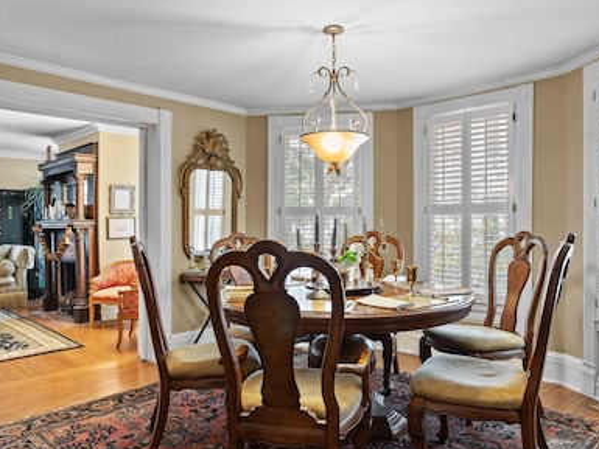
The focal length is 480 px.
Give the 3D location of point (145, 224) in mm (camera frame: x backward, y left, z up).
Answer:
(-4589, 1468, -1)

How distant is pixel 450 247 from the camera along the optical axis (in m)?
4.36

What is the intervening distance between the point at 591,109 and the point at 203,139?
3367 mm

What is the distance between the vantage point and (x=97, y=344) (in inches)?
197

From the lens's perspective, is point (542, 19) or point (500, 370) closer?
point (500, 370)

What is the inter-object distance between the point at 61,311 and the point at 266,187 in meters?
3.78

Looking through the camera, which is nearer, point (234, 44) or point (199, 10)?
point (199, 10)

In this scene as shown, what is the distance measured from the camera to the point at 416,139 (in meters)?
4.58

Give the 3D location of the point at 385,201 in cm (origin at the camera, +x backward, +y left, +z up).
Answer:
(-478, -87, 23)

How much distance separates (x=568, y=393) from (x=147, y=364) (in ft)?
11.3

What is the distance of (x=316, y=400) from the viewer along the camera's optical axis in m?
1.84

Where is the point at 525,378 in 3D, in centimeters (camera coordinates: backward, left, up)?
(-209, -100, -68)

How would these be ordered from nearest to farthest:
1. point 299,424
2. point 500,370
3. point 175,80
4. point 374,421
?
point 299,424 → point 500,370 → point 374,421 → point 175,80

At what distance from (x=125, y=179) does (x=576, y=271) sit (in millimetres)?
5318

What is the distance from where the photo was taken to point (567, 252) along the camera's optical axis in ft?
6.71

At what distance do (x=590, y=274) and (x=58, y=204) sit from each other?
6.52 meters

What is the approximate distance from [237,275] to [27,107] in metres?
2.06

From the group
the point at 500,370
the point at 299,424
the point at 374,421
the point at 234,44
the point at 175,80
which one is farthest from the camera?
the point at 175,80

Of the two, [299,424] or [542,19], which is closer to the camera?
[299,424]

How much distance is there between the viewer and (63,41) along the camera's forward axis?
3222 mm

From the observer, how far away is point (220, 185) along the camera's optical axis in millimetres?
4952

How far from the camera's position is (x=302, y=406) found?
182 centimetres

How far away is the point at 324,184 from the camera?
4971mm
